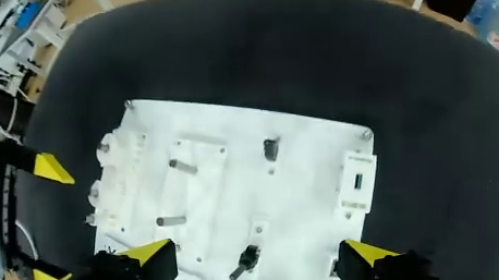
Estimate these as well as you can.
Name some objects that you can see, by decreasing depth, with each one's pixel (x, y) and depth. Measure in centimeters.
- white rectangular socket: [356, 189]; 18.1 cm
- metal peg: [174, 163]; 17.7 cm

